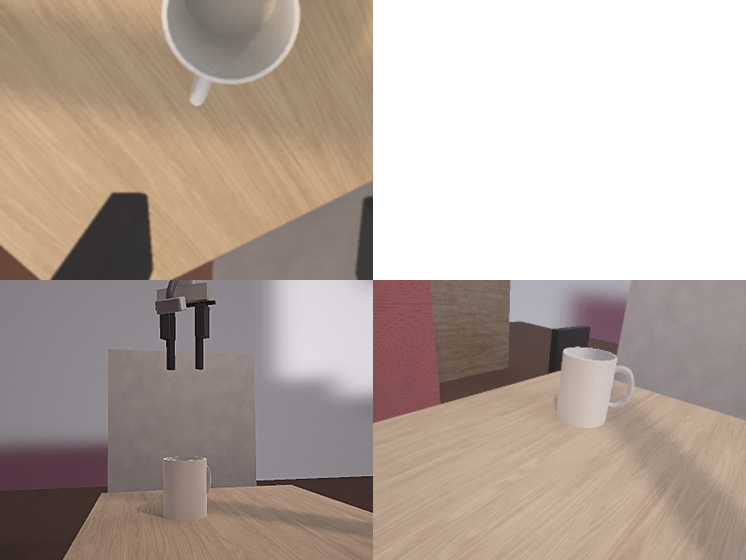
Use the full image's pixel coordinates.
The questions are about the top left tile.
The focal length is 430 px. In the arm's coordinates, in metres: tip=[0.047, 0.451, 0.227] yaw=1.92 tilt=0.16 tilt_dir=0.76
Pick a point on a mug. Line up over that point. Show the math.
Mug: pixel (229, 13)
Where the gripper would land: (236, 12)
Error right in the picture ≈ -0.006 m
Error up in the picture ≈ -0.001 m
Picture right, in the arm's axes = (cos(yaw), sin(yaw)) = (cos(1.92), sin(1.92)) = (-0.342, 0.940)
Picture up, in the arm's axes = (-sin(yaw), cos(yaw)) = (-0.940, -0.342)
Move = error right × picture right + error up × picture up = -0.006 × (-0.342, 0.940) + (-0.001) × (-0.940, -0.342) = (0.003, -0.005) m
Goal = tip + move = (0.047, 0.451) + (0.003, -0.005) = (0.050, 0.446) m
Length of the move = √(0.003² + (-0.005)²) = 0.006 m
Lined up before the move (within 0.02 m)? 0.006 < 0.02, so yes
